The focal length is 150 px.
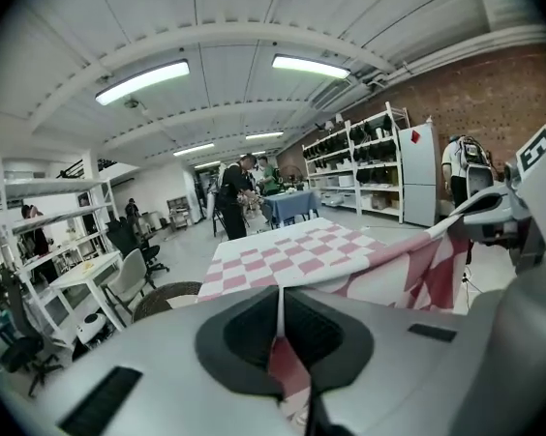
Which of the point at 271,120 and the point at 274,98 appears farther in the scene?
the point at 271,120

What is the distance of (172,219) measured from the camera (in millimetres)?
4857

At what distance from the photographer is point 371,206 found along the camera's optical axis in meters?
2.545

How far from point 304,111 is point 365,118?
154.1 cm

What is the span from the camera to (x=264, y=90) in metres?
2.284

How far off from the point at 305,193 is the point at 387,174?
64.08 inches

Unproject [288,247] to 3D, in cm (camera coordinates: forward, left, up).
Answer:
(65.4, -6.8, -13.7)

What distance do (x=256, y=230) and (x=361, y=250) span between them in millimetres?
2904

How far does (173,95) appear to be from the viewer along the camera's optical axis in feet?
5.478

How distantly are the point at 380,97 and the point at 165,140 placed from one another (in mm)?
5057

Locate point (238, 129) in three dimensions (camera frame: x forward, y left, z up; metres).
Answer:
(3.840, 1.028, 2.629)

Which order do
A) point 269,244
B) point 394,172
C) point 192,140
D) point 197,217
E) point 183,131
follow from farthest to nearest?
point 197,217 > point 192,140 > point 183,131 > point 394,172 > point 269,244

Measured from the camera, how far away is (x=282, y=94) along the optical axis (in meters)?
2.520

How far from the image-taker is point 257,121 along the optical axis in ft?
11.790

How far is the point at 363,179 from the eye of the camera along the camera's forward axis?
254.2cm

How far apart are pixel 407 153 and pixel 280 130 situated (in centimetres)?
383.0

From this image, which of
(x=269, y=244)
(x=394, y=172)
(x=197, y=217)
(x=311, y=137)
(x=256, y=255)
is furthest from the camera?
(x=197, y=217)

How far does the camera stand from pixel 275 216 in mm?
2007

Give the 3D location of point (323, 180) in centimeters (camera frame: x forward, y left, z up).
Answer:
(381.0, -140.1, 104.2)

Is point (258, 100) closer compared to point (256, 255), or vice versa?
point (256, 255)

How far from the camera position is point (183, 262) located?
236.2cm

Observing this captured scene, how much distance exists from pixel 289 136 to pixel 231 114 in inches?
107.20

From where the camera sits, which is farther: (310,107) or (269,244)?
(310,107)
